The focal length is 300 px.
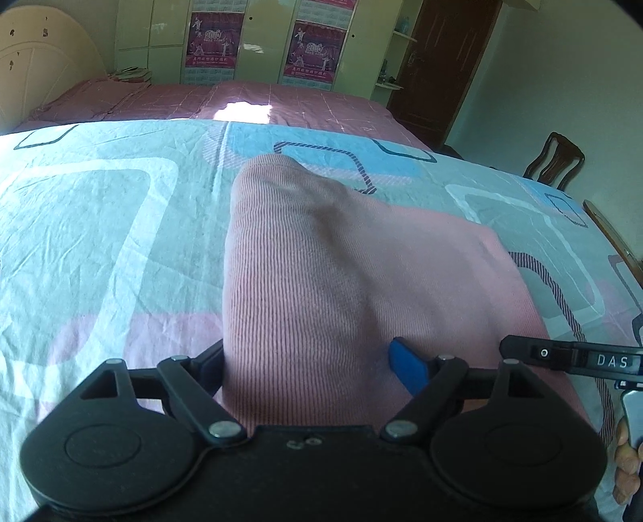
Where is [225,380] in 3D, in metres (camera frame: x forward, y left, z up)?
(0.109, 0.035, -0.042)

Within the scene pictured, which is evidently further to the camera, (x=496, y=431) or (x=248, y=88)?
(x=248, y=88)

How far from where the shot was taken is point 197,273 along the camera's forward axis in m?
0.186

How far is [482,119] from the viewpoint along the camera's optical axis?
98.38 inches

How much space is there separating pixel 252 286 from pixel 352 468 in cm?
9.6

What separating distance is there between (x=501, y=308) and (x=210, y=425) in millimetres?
204

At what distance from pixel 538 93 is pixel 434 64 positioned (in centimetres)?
109.0

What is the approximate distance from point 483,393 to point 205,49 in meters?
2.427

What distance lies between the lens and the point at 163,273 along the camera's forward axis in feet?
0.588

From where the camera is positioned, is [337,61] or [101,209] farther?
[337,61]

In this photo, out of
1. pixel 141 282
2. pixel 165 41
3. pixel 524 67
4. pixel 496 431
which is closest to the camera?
pixel 496 431

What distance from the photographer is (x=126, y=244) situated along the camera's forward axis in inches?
7.37

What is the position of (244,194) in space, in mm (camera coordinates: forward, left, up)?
(190, 47, 52)

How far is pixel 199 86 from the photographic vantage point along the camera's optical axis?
4.544ft

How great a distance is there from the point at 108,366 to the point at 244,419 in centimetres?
5.3

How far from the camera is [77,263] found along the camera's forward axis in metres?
0.164

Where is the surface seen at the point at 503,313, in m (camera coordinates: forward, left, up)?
(0.183, -0.135, -0.029)

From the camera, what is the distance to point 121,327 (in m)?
0.146

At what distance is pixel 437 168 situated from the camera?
41.4 centimetres

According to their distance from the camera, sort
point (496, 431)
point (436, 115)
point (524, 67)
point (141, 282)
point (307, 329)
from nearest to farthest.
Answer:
point (496, 431)
point (307, 329)
point (141, 282)
point (524, 67)
point (436, 115)

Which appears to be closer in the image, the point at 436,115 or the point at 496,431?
the point at 496,431

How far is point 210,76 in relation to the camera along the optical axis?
70.43 inches

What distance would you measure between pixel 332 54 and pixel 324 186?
2.256m
